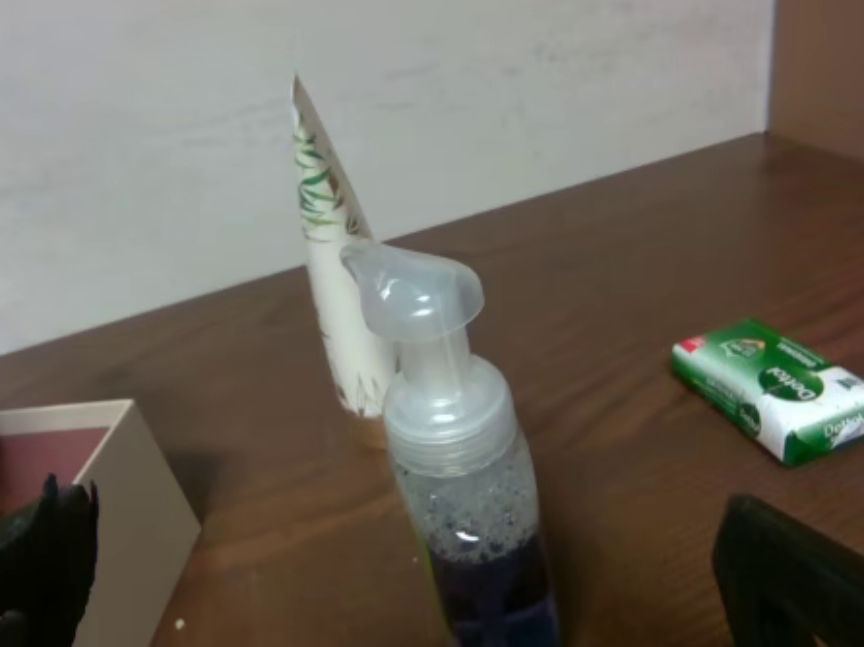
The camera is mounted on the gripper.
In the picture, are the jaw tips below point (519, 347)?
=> yes
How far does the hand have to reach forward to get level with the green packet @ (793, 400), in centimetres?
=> about 18.4 centimetres
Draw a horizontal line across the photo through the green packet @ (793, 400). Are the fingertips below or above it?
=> below
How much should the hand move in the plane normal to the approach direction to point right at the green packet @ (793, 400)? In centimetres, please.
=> right by 18.6 centimetres; down by 9.2 centimetres
